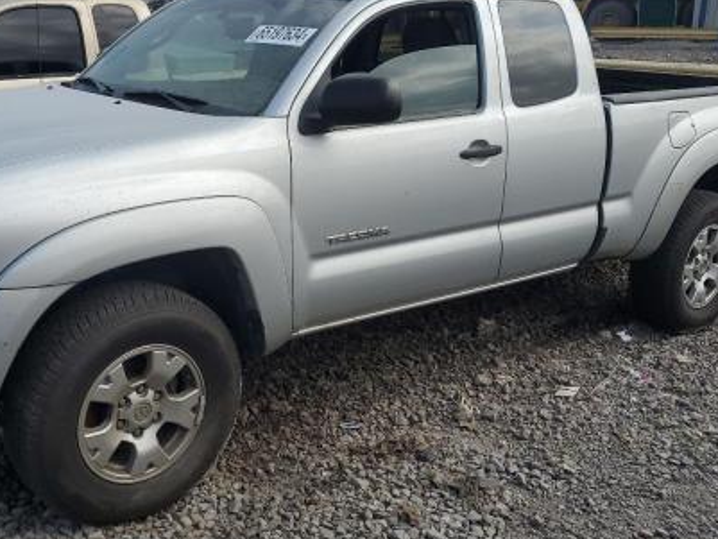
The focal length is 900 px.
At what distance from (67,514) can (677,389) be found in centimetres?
280

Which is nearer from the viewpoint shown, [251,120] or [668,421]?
[251,120]

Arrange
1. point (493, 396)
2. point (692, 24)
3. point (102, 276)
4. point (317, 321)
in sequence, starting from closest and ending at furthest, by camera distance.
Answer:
point (102, 276) < point (317, 321) < point (493, 396) < point (692, 24)

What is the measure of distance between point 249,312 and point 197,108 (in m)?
0.78

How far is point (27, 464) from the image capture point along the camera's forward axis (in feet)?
9.00

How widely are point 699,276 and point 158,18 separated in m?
3.09

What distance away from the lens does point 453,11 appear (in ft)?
12.7

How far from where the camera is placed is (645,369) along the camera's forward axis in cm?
452

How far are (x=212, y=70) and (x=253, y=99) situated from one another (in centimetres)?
36

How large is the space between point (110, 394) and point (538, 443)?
1.79 meters

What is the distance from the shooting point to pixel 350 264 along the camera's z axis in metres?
3.42

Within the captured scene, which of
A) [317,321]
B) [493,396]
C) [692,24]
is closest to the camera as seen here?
[317,321]

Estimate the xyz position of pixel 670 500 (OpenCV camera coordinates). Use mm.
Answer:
(1108, 822, 3411)

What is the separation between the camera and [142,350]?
2869 mm

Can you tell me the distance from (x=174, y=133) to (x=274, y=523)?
4.47ft

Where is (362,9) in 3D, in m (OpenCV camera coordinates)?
(0.01, -1.02, 3.50)

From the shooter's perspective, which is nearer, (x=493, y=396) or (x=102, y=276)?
(x=102, y=276)

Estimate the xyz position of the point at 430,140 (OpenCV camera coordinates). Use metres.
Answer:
(0.28, -0.51, 3.58)

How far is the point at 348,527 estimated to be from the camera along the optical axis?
122 inches

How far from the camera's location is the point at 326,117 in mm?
3166

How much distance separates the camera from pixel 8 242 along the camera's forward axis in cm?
256

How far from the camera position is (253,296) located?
3.13 meters

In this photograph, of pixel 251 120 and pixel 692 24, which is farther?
pixel 692 24
